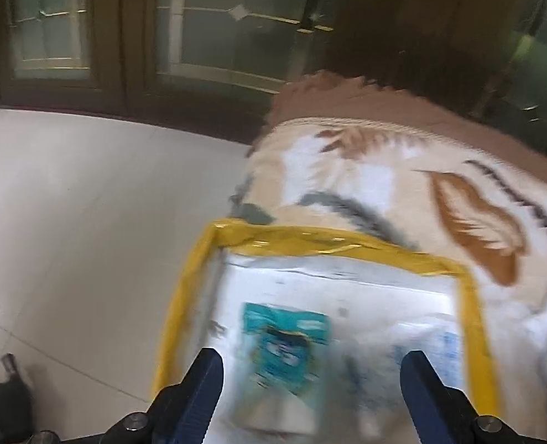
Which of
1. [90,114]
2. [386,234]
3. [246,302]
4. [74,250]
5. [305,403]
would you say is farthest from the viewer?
[90,114]

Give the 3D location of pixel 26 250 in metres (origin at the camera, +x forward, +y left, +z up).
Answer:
(0.706, 0.638, -0.044)

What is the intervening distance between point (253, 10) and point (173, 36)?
0.829 feet

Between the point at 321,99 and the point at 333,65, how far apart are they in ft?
1.532

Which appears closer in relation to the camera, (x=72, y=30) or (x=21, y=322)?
(x=21, y=322)

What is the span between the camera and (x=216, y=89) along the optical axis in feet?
3.197

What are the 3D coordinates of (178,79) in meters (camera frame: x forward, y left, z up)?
(0.975, 0.301, 0.449)

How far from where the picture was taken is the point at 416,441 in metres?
0.165

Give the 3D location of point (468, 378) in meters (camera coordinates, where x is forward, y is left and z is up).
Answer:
(0.167, -0.118, -0.092)

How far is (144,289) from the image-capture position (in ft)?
2.243

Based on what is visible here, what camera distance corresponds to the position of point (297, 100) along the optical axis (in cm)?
46.4

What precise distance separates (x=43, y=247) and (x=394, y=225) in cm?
81.7

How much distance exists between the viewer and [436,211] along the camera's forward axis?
0.301 m

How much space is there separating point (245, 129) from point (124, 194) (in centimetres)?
41.7

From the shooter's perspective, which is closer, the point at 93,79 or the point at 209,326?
the point at 209,326

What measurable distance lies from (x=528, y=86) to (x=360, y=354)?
912 mm

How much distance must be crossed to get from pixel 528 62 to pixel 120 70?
3.920 feet

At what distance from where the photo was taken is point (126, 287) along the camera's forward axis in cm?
67.9

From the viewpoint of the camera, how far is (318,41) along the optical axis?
0.797 meters

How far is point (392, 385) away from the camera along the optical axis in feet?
0.612

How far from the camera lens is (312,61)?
0.841 meters

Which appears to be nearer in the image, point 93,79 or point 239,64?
point 239,64

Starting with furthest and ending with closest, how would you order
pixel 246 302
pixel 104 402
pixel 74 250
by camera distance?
pixel 74 250 → pixel 104 402 → pixel 246 302
